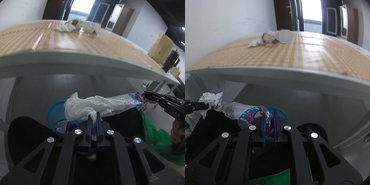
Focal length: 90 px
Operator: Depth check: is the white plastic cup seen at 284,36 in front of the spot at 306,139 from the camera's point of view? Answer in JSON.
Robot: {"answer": false}
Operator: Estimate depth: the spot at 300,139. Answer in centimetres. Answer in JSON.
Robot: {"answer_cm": 6.6}
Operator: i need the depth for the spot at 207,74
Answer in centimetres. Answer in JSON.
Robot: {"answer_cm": 24.9}
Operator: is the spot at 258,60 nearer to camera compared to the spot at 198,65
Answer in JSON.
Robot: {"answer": true}
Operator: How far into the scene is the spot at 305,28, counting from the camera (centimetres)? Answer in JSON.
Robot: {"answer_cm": 276.6}
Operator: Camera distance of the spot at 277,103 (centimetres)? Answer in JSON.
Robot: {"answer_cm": 107.0}
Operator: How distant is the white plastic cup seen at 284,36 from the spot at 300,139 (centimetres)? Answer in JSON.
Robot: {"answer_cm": 39.0}
